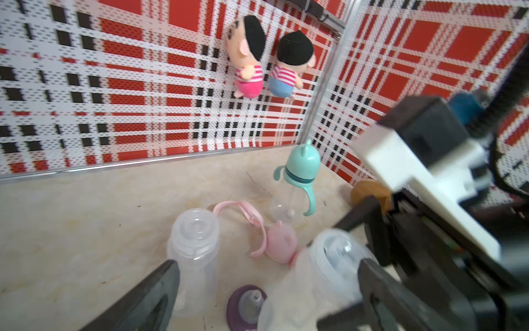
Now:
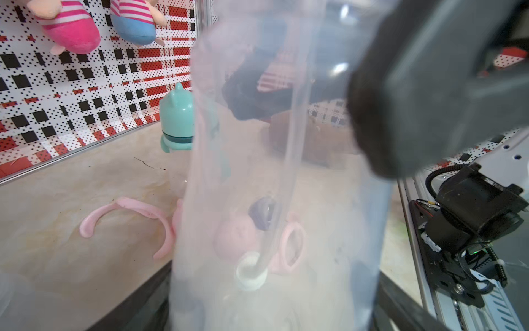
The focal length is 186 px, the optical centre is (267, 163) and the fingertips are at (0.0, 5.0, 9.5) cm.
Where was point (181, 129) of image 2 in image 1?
[300, 171]
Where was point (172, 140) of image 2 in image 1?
[289, 175]
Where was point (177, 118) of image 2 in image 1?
[301, 163]
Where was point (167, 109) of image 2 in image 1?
[297, 155]
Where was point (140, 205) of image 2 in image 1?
[255, 212]
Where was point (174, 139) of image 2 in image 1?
[291, 175]
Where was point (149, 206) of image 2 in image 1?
[259, 216]
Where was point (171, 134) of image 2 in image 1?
[291, 172]
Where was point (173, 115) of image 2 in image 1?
[300, 160]
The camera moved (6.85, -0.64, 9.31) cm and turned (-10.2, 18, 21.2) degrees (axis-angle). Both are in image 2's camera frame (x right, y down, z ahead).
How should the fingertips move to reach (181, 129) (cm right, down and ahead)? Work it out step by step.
In image 1: (300, 171)
Lens distortion: small
Without the rotation = (300, 171) rotated by (10.2, -18, -21.2) degrees = (237, 137)
Disparity in x = 237 - 181 = 56 px
Pixels from centre = 237 - 267 = -30 px
Depth = (focal length × move right - pixels from centre × move ahead) / disparity = (186 × 6.85 - (-30) × 9.31) / 56 = (1274.1 - (-279.3)) / 56 = 1553.4 / 56 = 27.7 cm
Right of the camera ≈ -12.8 cm
Down from the camera ≈ -4.8 cm
From the fingertips = (right, down, depth) - fingertips = (-12.8, -4.8, 27.7) - (0.0, 5.0, 9.5) = (-12.8, -9.8, 18.2) cm
Between the fingers? no
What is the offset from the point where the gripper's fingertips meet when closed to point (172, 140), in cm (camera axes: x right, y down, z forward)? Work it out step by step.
In image 1: (289, 175)
Lens distortion: small
Without the rotation = (289, 175) rotated by (10.2, -18, -21.2) degrees = (228, 144)
Disparity in x = 228 - 172 = 56 px
Pixels from centre = 228 - 267 = -39 px
Depth = (focal length × move right - pixels from centre × move ahead) / disparity = (186 × 6.85 - (-39) × 9.31) / 56 = (1274.1 - (-363.09)) / 56 = 1637.19 / 56 = 29.2 cm
Right of the camera ≈ -15.0 cm
Down from the camera ≈ -3.4 cm
From the fingertips = (right, down, depth) - fingertips = (-15.0, -3.4, 29.2) - (0.0, 5.0, 9.5) = (-15.0, -8.4, 19.7) cm
Between the fingers? no
